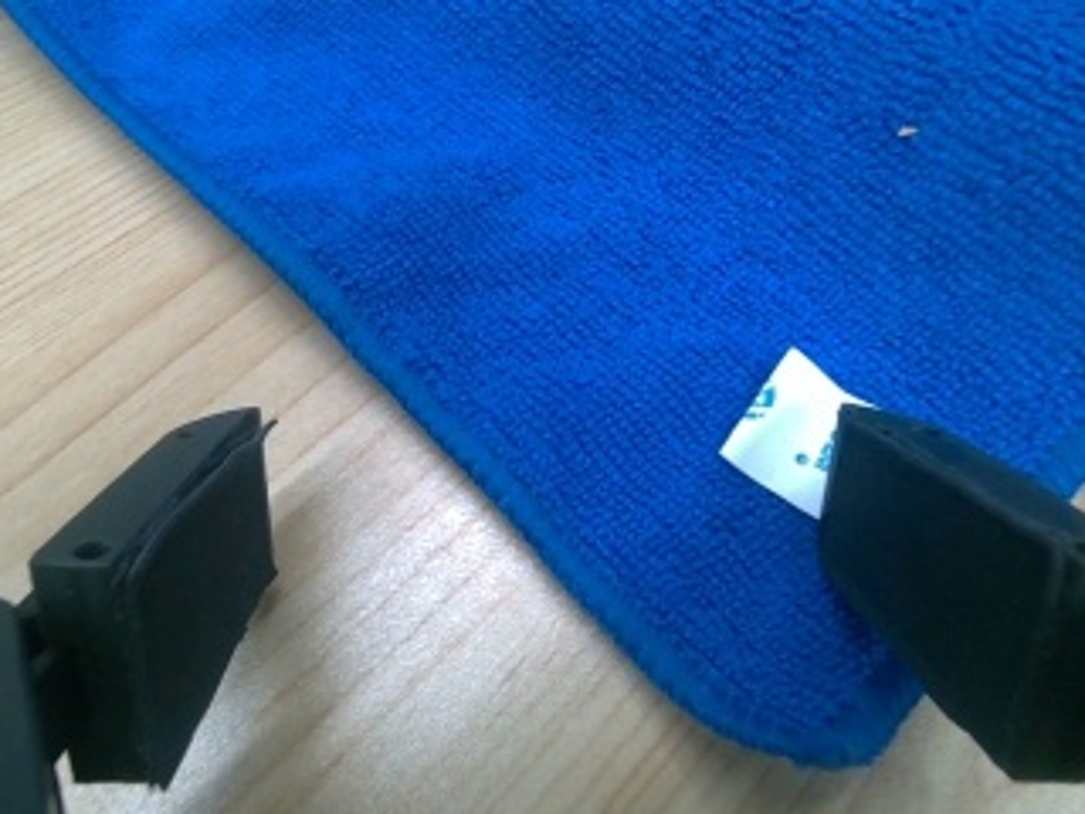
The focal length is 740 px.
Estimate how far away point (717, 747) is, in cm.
9.4
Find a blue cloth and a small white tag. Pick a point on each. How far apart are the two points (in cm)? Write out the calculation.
Blue cloth: pixel (584, 195), depth ≈ 12.1 cm
Small white tag: pixel (781, 442), depth ≈ 10.4 cm
Gap in the image plane ≈ 4.7 cm
Depth gap = 12.1 - 10.4 = 1.7 cm
Straight-line distance = sqrt(gap in the image plane^2 + depth gap^2) = sqrt(4.7^2 + 1.7^2) = 5.0 cm
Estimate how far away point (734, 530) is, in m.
0.105
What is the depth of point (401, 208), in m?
0.127
